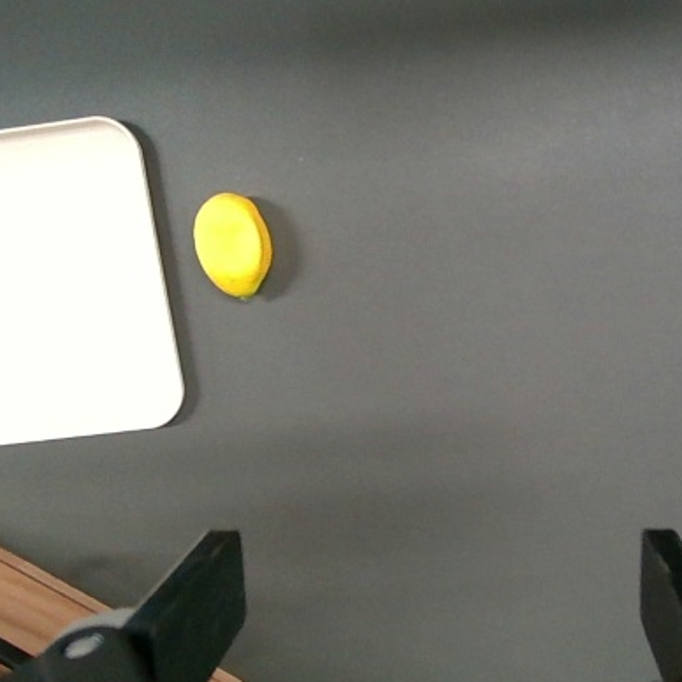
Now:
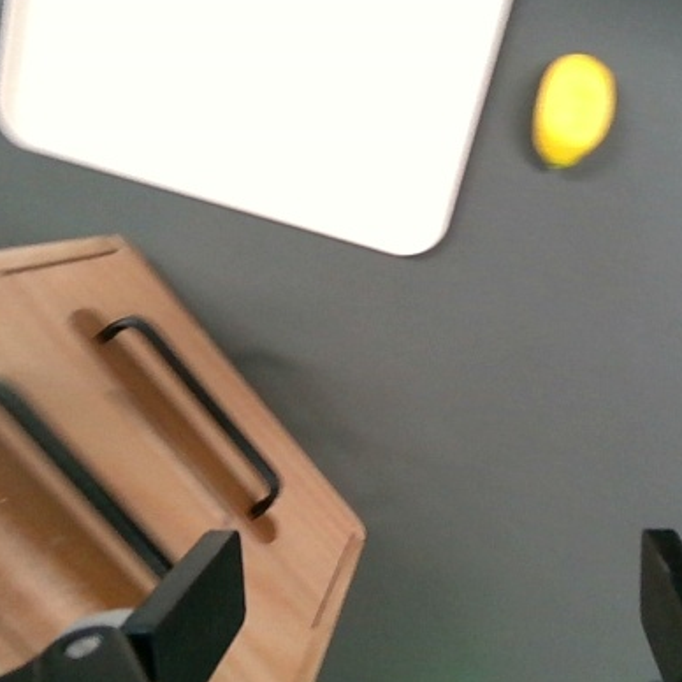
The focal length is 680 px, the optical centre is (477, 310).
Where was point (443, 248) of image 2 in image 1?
[196, 403]
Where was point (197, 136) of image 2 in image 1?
out of view
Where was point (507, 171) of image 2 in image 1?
[215, 315]
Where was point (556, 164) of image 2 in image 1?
[242, 295]
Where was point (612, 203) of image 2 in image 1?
[317, 302]
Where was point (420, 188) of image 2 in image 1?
[150, 362]
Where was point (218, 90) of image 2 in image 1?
out of view
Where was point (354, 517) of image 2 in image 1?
[229, 677]
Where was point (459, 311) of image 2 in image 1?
[234, 453]
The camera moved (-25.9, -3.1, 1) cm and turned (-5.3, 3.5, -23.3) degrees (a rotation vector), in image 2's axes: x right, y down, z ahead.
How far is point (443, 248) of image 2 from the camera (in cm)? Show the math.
In image 1: (196, 403)
Lens distortion: small
Corrected for the turn = (196, 403) rotated by (5.3, -3.5, 23.3) degrees = (146, 213)
Parallax in x = 146 − 443 = -297 px
Pixels from centre = 146 − 477 = -331 px
Depth = (focal length × move right − pixels from centre × move ahead) ÷ parallax = (680 × (-25.9) − (-331) × 1) ÷ (-297) = (-17612 − (-331)) ÷ (-297) = -17281 ÷ (-297) = 58.2 cm
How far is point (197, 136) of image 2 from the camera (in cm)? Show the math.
In image 1: out of view, so can't triangulate
Depth by eye ≈ 55.6 cm
